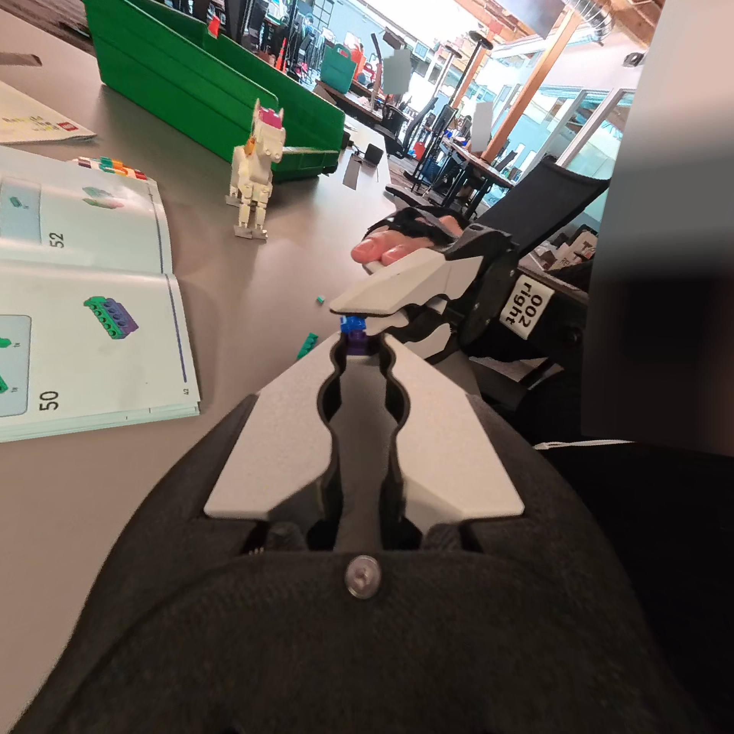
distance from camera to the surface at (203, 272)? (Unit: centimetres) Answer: 26
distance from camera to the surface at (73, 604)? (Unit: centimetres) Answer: 11
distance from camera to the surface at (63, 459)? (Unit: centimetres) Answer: 14
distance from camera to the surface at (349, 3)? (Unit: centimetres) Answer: 446
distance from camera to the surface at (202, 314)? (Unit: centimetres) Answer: 23
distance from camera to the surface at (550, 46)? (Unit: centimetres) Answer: 424
